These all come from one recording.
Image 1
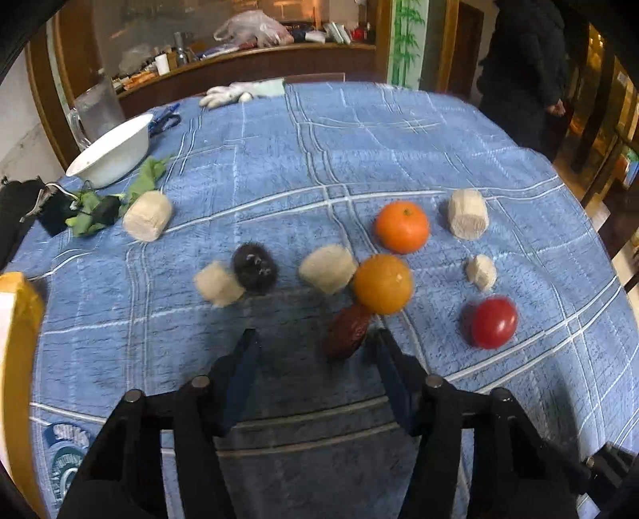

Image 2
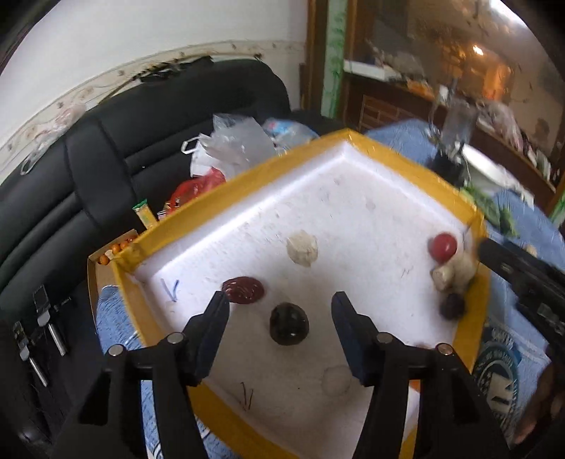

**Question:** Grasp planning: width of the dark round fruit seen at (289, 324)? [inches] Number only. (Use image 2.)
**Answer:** 1.0

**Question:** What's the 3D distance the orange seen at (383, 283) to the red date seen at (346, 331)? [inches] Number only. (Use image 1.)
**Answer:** 1.2

